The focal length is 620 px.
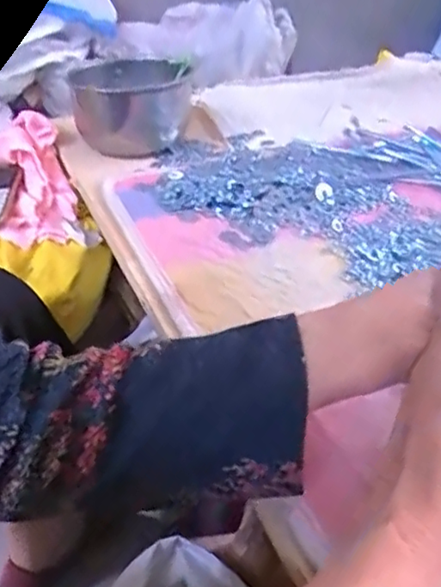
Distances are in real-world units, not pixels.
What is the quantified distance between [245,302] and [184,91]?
39.4 centimetres

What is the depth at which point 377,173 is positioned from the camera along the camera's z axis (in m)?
0.738

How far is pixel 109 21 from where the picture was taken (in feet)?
6.954

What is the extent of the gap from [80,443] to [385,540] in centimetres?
15.6

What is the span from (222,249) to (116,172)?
0.751 ft

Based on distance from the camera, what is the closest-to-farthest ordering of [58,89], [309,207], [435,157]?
[309,207] → [435,157] → [58,89]

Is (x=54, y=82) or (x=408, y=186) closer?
(x=408, y=186)

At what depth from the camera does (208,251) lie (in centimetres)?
59.6

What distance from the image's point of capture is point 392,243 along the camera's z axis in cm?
60.4

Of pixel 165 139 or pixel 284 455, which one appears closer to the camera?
pixel 284 455

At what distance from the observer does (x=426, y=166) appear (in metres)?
0.749

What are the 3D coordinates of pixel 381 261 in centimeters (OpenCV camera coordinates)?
(14.6, -2.8, 57.9)

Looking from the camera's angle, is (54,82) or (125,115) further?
(54,82)

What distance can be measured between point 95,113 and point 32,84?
153.4 cm

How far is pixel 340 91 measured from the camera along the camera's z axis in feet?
3.401

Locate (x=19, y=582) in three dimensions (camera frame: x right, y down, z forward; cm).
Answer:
(-26.0, 37.4, 76.2)

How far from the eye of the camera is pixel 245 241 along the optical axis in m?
0.612

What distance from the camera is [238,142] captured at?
82.6 centimetres

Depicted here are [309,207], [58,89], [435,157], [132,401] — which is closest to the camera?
[132,401]

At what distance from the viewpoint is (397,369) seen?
0.316m

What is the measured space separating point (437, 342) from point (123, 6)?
2.486 m

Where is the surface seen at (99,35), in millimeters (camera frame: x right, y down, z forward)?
(-406, -856, 2108)

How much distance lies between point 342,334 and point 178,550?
424 millimetres
